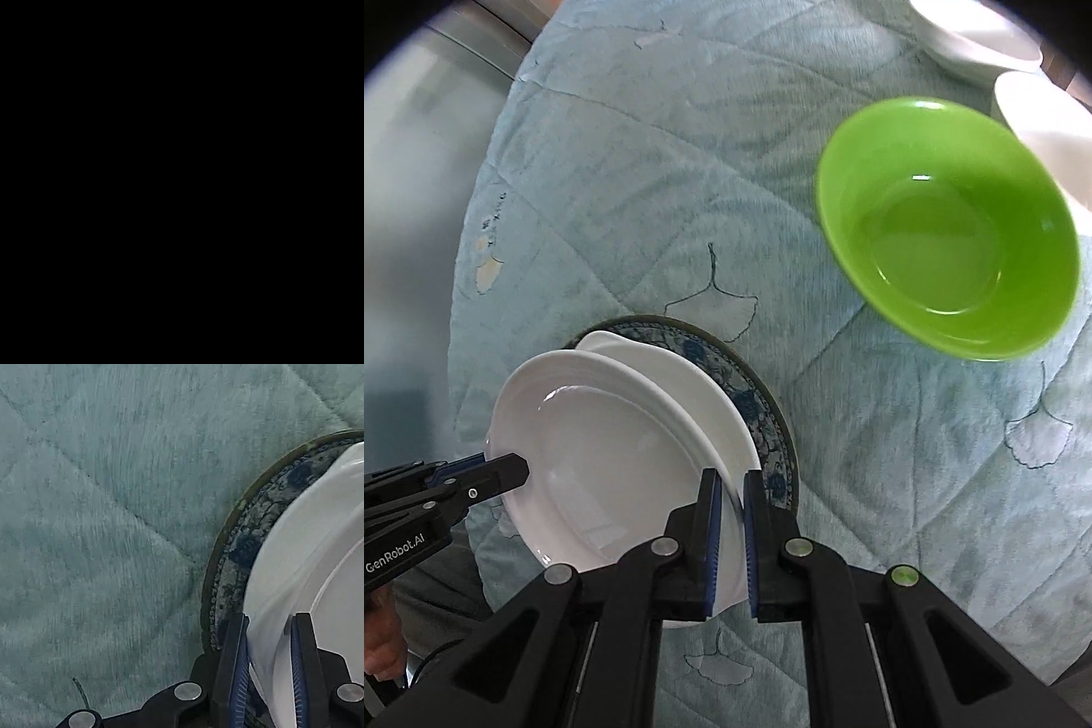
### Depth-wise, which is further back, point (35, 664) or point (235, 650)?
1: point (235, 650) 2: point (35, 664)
2

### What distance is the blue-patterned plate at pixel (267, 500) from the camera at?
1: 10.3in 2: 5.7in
2

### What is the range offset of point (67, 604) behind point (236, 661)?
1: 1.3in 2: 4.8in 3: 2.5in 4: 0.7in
3

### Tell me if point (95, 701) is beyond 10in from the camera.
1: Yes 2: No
2

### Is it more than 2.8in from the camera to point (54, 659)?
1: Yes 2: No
1

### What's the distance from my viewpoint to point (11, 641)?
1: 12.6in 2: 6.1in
2

